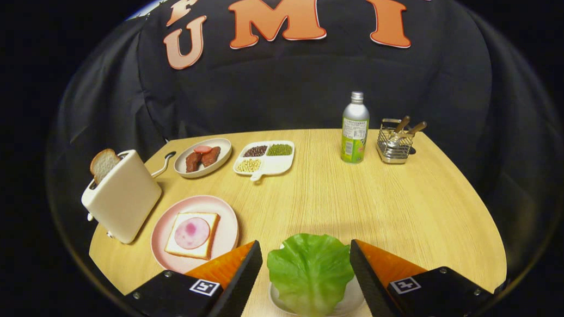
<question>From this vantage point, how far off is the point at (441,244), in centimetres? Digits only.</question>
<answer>18.0</answer>
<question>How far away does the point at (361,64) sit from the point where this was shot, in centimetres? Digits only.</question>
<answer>50.7</answer>
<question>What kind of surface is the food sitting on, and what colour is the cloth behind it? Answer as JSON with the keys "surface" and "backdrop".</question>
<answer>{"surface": "light wood-look table", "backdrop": "black"}</answer>
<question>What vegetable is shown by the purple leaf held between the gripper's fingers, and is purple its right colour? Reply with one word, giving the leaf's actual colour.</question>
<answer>Green</answer>
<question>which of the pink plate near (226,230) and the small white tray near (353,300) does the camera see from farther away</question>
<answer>pink plate</answer>
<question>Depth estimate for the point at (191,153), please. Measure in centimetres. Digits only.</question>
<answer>55.8</answer>
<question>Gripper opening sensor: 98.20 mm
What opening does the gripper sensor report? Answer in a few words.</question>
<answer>98.20 mm</answer>
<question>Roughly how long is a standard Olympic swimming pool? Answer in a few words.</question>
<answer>About 50 metres</answer>
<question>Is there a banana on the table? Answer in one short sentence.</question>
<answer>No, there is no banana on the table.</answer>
